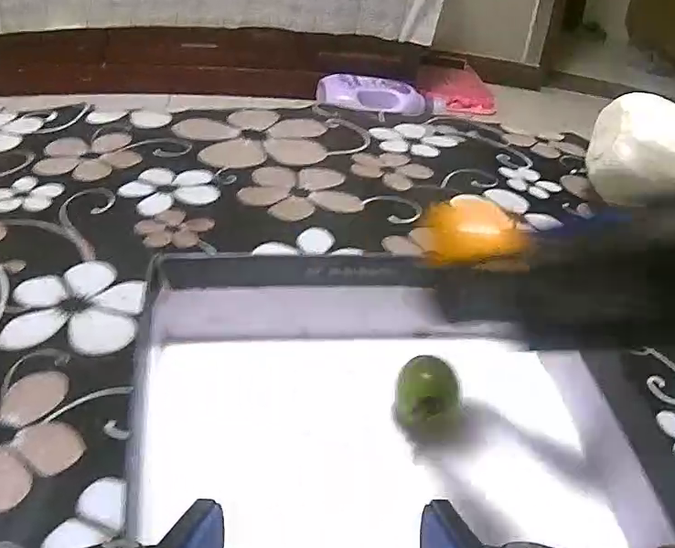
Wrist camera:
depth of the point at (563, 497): 0.239 m
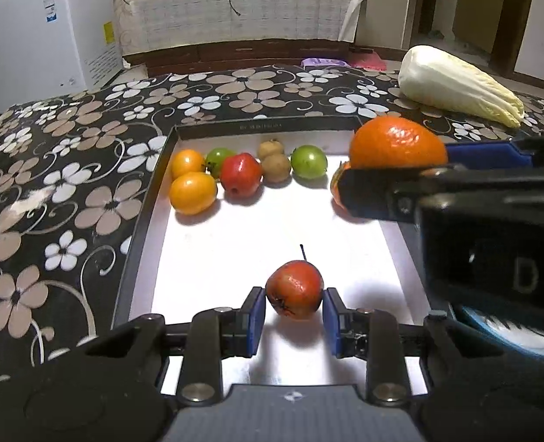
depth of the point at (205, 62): 1.643 m
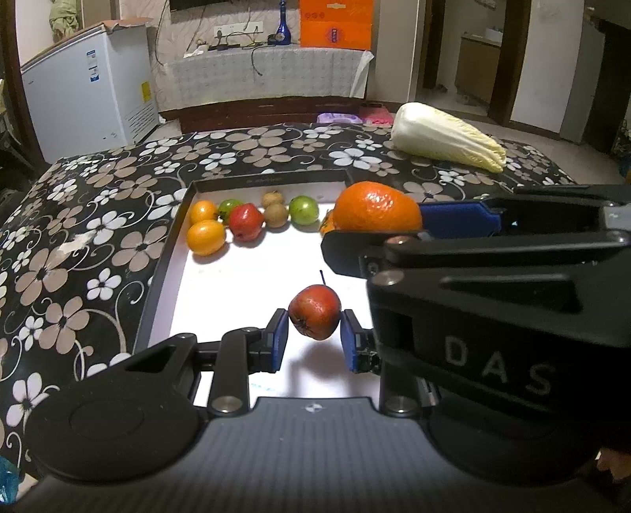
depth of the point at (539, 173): 0.455 m
